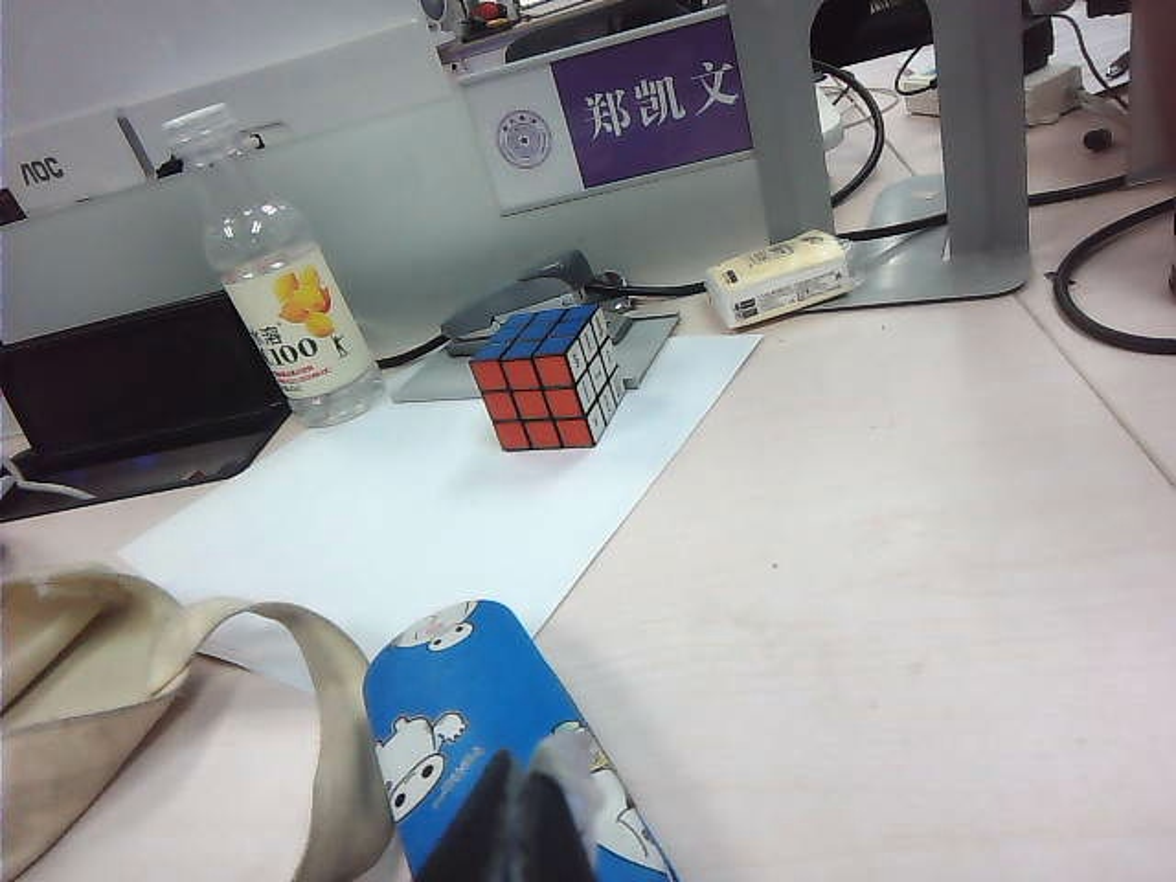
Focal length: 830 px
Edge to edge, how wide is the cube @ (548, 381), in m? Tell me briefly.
Side to side, the width of the cube @ (548, 381) is about 0.078 metres.

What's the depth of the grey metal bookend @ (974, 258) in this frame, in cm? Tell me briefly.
In this image, the depth of the grey metal bookend @ (974, 258) is roughly 50.7 centimetres.

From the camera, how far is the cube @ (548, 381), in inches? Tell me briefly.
In this image, the depth of the cube @ (548, 381) is roughly 16.8 inches.

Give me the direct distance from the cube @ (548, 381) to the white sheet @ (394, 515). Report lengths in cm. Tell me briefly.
The segment joining the cube @ (548, 381) and the white sheet @ (394, 515) has a length of 10.8 centimetres.

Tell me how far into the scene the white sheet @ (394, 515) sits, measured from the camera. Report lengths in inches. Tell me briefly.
The white sheet @ (394, 515) is at a depth of 17.3 inches.

